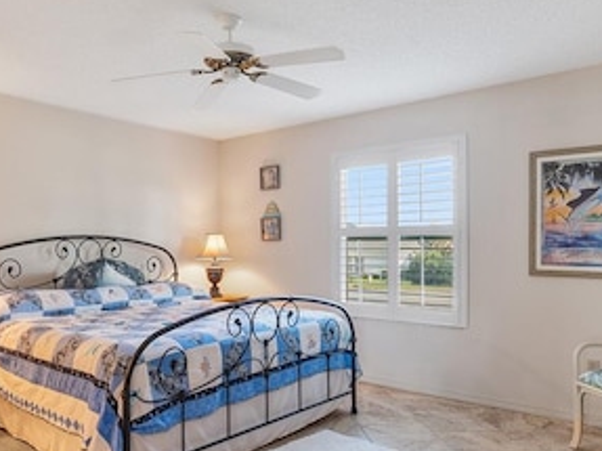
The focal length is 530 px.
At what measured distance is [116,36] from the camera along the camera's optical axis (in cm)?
305

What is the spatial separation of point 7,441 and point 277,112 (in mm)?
3379

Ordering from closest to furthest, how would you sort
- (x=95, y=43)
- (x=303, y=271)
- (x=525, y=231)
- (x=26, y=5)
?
(x=26, y=5) → (x=95, y=43) → (x=525, y=231) → (x=303, y=271)

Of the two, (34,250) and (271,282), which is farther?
(271,282)

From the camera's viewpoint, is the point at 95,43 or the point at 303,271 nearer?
the point at 95,43

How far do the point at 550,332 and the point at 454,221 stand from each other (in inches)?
42.9

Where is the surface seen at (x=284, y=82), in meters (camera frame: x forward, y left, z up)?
(3.17, 0.11, 0.83)

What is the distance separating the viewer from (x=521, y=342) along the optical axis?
4036 mm

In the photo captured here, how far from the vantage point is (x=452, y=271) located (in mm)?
4406

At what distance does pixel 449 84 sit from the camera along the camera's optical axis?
417 cm

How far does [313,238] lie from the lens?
5218 mm

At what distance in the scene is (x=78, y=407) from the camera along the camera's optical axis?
2.71 meters

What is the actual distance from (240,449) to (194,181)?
333 cm

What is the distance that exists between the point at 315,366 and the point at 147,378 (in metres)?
1.46

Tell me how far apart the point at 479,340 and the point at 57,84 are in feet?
12.5

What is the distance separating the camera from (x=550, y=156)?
3938mm

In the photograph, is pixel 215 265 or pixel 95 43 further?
pixel 215 265

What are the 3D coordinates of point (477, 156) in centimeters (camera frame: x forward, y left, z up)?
(429, -136, 53)

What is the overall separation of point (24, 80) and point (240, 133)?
235cm

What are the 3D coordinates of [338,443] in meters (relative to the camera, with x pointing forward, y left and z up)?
(3.36, -0.23, -1.41)

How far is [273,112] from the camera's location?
4865 mm

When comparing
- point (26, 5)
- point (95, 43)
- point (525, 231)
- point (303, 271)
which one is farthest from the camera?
point (303, 271)

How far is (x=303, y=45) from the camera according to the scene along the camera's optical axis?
10.8 ft
